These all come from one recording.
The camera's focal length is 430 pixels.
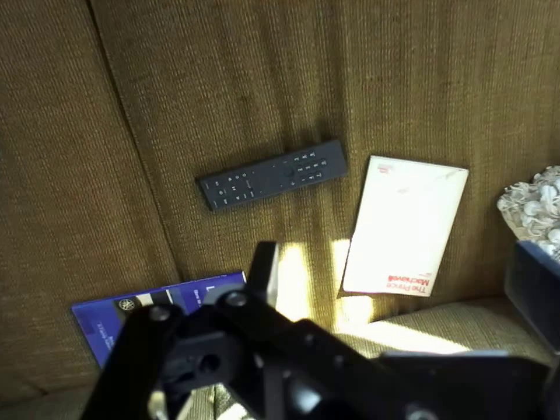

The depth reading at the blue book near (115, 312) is 22.9 inches.
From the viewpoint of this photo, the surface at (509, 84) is 18.8 inches away.
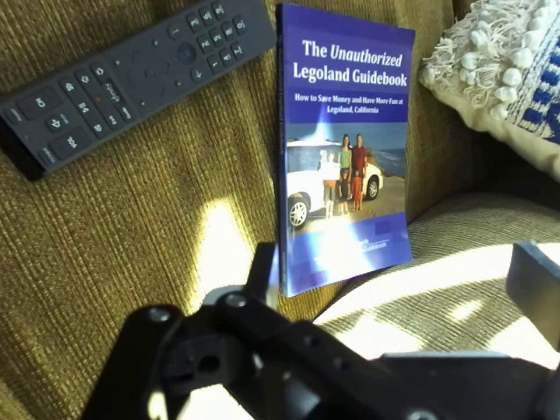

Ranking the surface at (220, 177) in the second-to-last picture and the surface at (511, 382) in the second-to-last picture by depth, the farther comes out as the surface at (220, 177) in the second-to-last picture.
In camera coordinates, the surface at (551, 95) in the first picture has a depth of 19.2 inches.
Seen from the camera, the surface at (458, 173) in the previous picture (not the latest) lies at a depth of 20.1 inches.
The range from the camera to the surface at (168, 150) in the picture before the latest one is 19.8 inches.
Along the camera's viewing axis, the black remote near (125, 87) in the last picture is 10.2 inches out.
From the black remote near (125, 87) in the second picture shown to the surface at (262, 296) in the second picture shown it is 7.3 inches.
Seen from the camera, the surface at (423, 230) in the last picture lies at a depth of 18.2 inches.
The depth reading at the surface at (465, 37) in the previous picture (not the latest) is 17.9 inches.
